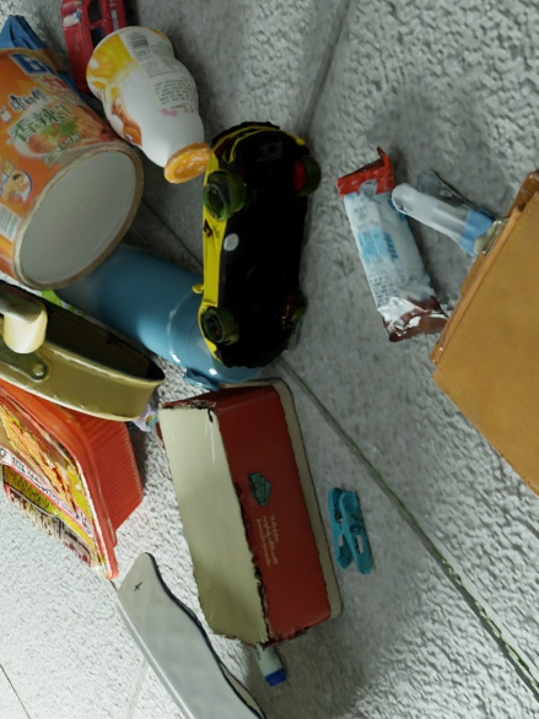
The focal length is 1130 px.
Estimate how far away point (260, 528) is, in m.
0.724
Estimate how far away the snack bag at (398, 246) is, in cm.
60.9
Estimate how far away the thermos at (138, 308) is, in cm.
80.9
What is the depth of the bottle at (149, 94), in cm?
74.8
